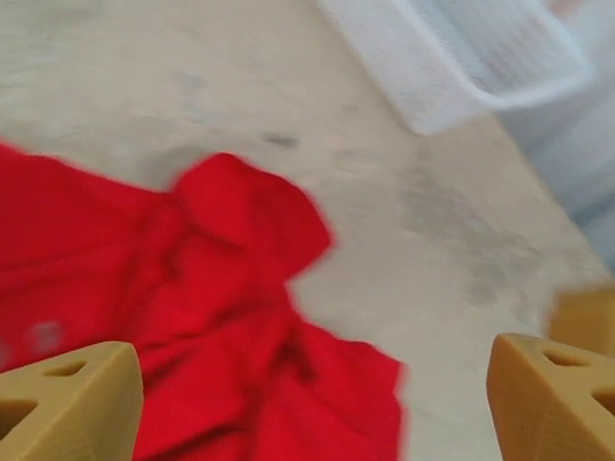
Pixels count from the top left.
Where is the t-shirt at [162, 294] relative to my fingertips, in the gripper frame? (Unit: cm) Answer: left: 8.5, down: 12.7, forward: 17.2
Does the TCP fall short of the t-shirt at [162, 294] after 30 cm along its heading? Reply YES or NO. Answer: NO
